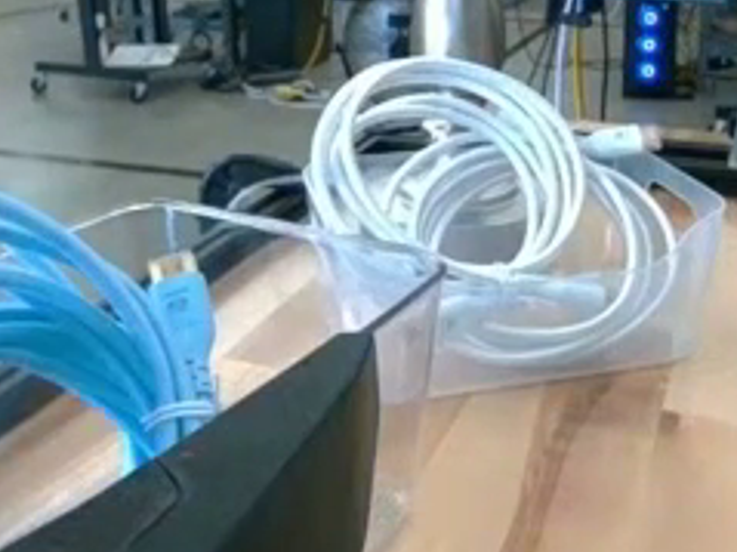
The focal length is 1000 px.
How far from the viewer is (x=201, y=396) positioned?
33.5cm

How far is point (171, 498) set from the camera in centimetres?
7.3

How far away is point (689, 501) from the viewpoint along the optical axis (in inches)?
14.13

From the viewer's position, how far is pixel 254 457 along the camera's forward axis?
79mm

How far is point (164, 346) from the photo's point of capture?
12.95 inches

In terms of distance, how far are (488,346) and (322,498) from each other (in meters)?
0.387

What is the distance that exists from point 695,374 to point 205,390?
222 mm

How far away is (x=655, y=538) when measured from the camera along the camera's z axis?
13.53 inches

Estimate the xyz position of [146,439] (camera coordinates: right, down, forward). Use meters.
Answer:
(-0.067, 0.050, 0.321)

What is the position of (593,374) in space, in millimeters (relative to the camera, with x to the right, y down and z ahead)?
(103, 45, 449)

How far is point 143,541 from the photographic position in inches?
2.66

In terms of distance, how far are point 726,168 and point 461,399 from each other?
33.8 cm

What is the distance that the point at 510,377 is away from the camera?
1.472 ft

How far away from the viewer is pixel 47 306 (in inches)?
12.79

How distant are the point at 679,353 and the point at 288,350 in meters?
0.183

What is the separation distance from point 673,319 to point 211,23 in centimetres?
376.8

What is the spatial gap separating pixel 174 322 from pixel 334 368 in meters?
0.248

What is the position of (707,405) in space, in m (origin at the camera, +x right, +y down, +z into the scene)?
(0.144, 0.055, 0.413)
